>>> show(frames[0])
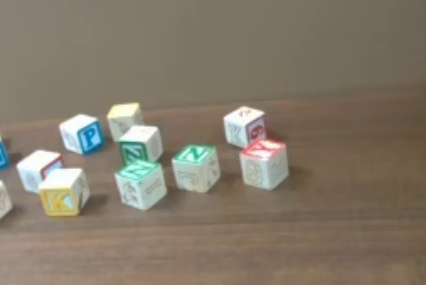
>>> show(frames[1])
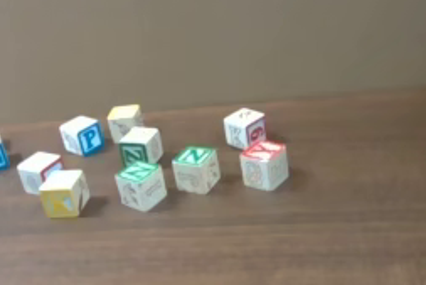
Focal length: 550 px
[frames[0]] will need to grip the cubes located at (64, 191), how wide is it 0.041 metres
